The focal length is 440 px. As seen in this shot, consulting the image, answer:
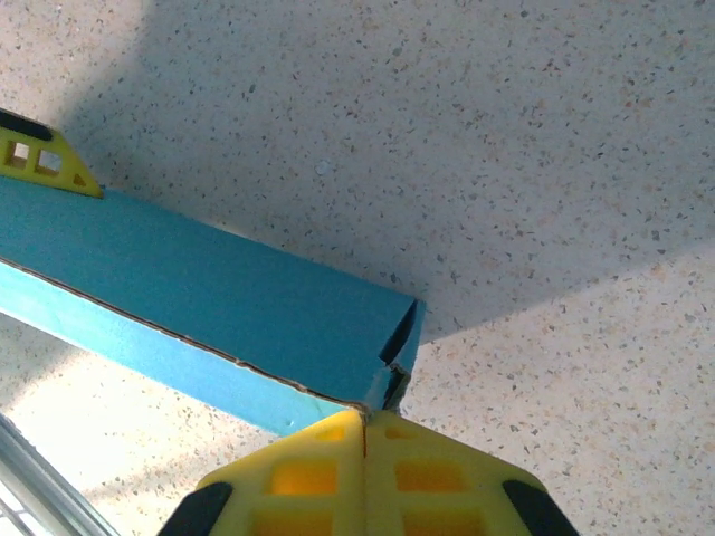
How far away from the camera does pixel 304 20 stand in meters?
0.240

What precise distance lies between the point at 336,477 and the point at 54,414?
1.072 ft

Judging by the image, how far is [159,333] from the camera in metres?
0.115

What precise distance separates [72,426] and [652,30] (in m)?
0.411

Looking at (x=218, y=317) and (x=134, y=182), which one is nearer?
(x=218, y=317)

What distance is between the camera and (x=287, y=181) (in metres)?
0.248

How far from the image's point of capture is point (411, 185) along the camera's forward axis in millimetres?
229

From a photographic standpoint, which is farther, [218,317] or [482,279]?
[482,279]

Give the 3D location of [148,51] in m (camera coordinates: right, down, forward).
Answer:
(-0.132, -0.138, 0.270)

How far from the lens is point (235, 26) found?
0.252 metres

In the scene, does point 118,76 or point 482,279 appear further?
point 118,76

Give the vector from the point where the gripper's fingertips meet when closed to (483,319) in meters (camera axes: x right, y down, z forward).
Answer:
(0.061, -0.011, 0.129)

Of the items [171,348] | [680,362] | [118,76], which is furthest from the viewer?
[118,76]

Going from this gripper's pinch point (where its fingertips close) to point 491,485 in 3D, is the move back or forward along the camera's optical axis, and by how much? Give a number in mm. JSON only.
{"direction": "back", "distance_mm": 31}

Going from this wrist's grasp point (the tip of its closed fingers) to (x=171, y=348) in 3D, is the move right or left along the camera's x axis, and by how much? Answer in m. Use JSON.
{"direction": "left", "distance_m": 0.051}

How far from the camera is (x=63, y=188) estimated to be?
0.204 meters

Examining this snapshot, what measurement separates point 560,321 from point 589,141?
0.086 meters

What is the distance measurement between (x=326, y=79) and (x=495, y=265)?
135 millimetres

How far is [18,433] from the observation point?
0.317 metres

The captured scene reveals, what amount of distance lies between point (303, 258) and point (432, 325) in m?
0.080

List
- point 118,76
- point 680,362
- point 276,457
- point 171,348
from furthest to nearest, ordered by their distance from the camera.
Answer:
point 118,76 → point 680,362 → point 171,348 → point 276,457

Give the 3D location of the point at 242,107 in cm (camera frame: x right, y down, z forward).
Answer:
(-6.8, -9.6, 25.4)

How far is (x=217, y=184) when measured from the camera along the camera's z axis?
26.1 cm

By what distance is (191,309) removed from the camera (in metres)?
0.132

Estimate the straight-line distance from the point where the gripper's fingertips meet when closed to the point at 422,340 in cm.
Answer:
14.1

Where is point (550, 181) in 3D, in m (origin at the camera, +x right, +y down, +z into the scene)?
(0.092, -0.044, 0.210)

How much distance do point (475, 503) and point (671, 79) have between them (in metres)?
0.218
